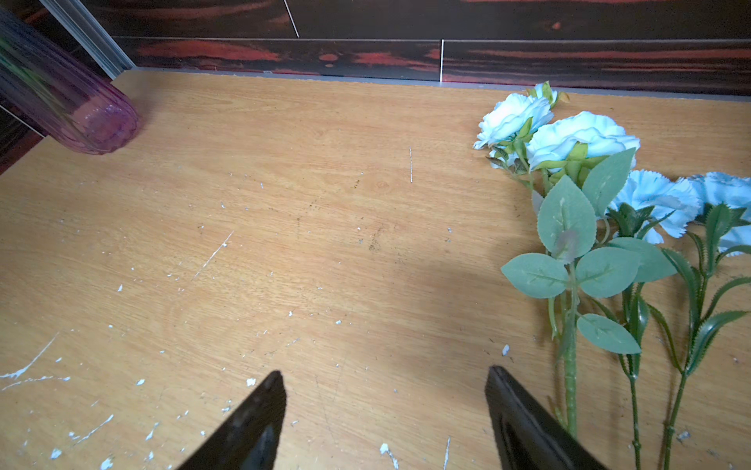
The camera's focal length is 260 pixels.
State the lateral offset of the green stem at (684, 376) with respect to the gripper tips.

right by 21.1 cm

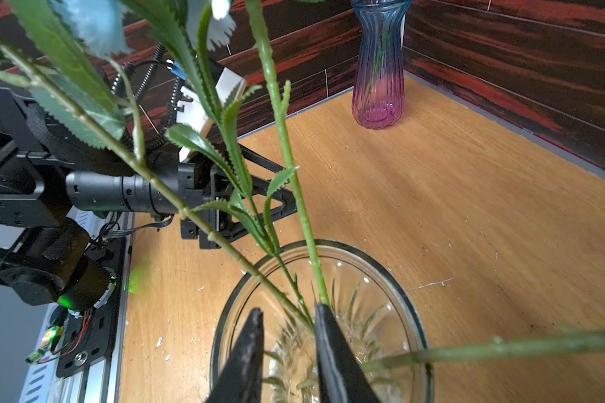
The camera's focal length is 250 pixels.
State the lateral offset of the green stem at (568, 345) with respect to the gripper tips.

right by 28.3 cm

